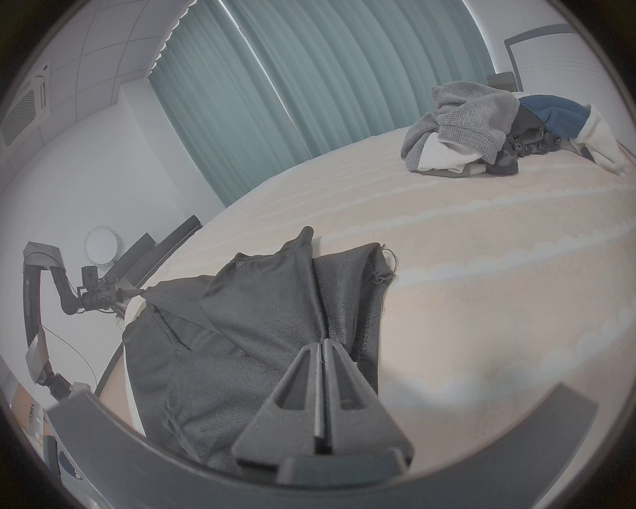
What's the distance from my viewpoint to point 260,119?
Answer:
1313 mm.
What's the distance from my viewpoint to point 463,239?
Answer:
117 mm.
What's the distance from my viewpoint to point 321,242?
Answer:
208 mm.
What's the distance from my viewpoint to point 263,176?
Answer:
1765 mm.
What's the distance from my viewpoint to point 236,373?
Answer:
108 mm.
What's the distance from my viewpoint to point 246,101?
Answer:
1212 mm.
